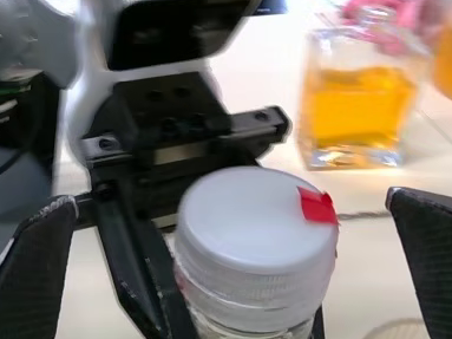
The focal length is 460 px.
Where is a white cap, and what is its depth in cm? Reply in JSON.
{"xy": [255, 263], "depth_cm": 9.4}
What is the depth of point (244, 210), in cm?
10.6
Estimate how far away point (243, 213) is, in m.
0.11
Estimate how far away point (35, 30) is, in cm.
22.8
